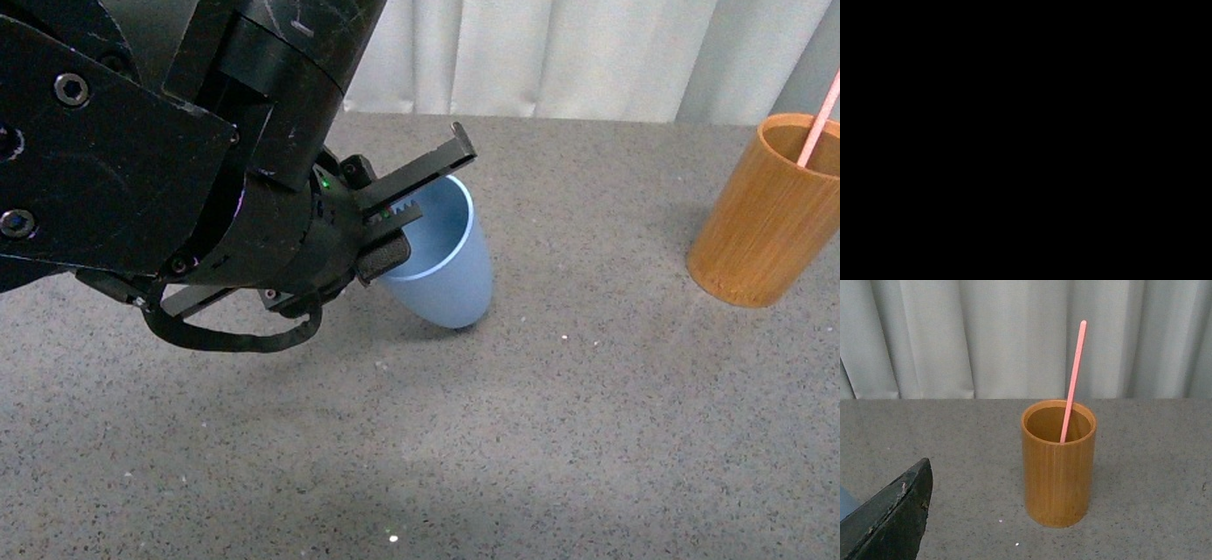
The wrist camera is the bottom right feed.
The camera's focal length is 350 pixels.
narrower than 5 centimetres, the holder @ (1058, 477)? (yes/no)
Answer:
no
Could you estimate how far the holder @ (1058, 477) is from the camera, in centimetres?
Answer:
The distance from the camera to the holder @ (1058, 477) is 36.7 centimetres.
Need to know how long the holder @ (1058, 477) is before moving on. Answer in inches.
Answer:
The longest visible dimension of the holder @ (1058, 477) is 5.9 inches.
